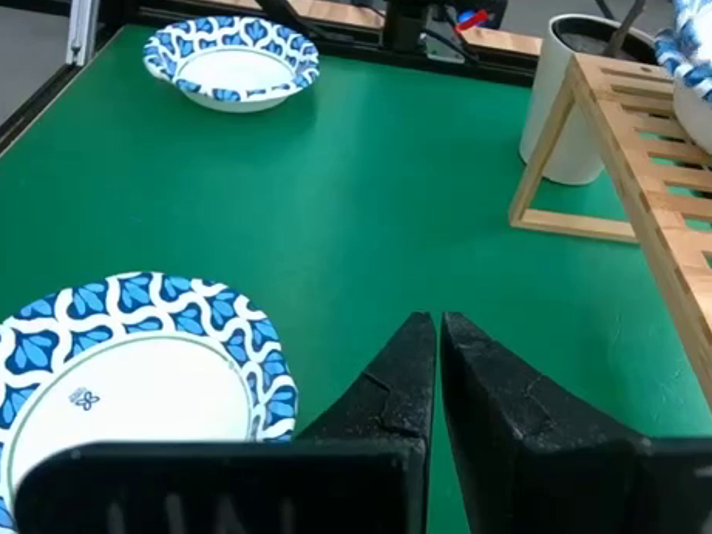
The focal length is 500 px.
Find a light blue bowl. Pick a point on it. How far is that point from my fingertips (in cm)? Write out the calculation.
Where the fingertips would meet: pixel (447, 343), depth: about 10.9 cm
Light blue bowl: pixel (235, 60), depth: about 60.3 cm
Forward = object depth - fingertip depth = 60.3 - 10.9 = 49.4 cm
Right of the fingertips: about -20.7 cm
Down from the fingertips: about -25.6 cm
Total distance = sqrt(forward^2 + right^2 + down^2) = sqrt(49.4^2 + (-20.7)^2 + (-25.6)^2) = 59.4 cm
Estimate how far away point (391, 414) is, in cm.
6.4
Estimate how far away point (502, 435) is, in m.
0.06
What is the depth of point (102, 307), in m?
0.31
